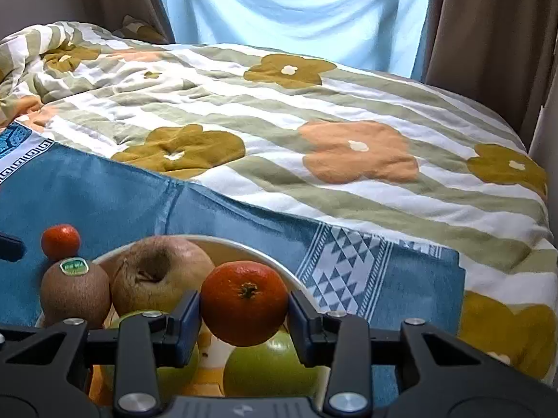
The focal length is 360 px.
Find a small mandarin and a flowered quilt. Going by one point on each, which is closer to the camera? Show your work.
Small mandarin: at (244, 303), depth ≈ 12.4 cm
Flowered quilt: at (285, 120), depth ≈ 86.8 cm
Compare the depths: 12.4 < 86.8
Closer to the camera: small mandarin
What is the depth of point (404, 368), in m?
0.075
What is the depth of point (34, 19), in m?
1.297
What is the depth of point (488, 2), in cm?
83.9
